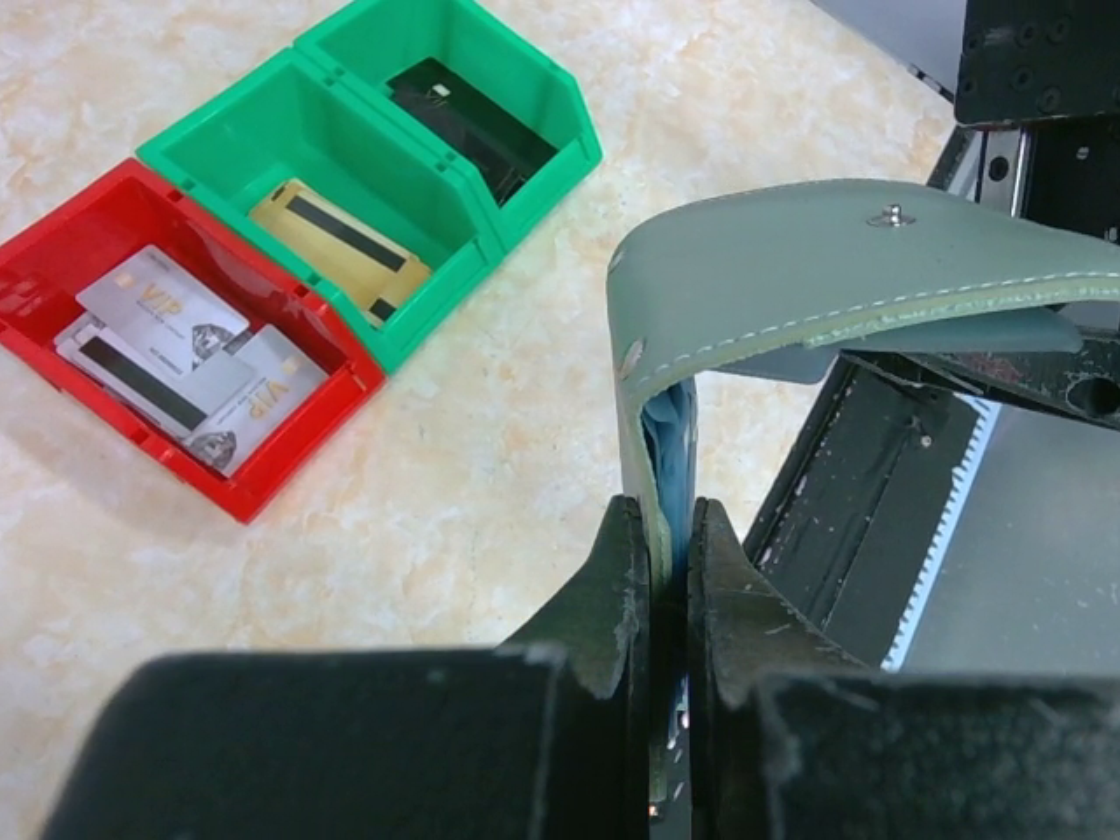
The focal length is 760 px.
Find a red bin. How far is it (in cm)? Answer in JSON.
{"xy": [25, 324], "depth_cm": 41.6}
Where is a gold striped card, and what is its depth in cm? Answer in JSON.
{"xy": [340, 245], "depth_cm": 51.1}
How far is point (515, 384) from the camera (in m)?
0.534
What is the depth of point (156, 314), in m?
0.452
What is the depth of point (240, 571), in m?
0.446
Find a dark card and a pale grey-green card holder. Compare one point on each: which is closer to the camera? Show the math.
Dark card: at (462, 114), depth ≈ 56.0 cm
Pale grey-green card holder: at (865, 280), depth ≈ 11.5 cm
Depths: 11.5 < 56.0
Answer: pale grey-green card holder
